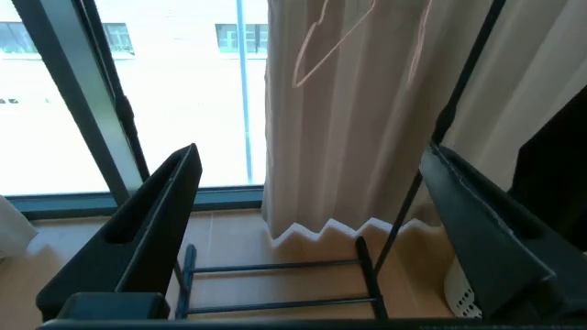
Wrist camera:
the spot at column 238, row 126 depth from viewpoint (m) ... 1.26
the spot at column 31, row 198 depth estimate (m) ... 1.37
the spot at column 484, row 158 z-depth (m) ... 1.14
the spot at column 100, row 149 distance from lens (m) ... 1.08
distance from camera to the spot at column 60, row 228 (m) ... 1.36
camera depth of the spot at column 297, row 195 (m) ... 1.24
